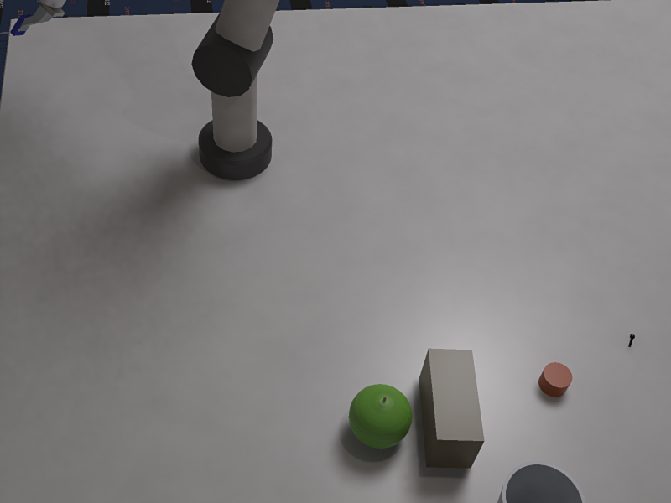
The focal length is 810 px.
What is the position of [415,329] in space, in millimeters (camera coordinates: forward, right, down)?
(930, 92, 89)

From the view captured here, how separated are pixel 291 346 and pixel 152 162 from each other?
1.095ft

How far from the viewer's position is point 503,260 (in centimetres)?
100.5

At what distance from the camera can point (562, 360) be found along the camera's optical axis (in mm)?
920

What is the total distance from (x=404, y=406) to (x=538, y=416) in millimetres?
164

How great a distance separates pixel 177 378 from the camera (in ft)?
2.840

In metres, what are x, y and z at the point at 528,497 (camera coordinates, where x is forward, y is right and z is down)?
(0.753, 0.179, 0.228)

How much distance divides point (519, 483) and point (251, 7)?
0.548 meters

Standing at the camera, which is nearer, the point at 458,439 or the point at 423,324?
the point at 458,439

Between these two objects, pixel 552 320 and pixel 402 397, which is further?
pixel 552 320

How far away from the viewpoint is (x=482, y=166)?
1107mm

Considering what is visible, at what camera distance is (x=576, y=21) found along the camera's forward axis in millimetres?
1340

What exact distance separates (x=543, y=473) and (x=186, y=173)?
1.916 feet

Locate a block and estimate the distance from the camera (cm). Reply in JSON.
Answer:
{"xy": [450, 409], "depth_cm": 79.8}

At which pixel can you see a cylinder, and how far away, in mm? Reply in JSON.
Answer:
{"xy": [555, 379], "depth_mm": 878}

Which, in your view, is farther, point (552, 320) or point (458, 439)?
point (552, 320)

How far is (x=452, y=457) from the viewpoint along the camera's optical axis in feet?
2.648

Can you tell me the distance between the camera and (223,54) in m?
0.905

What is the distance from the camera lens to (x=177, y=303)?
92.6cm
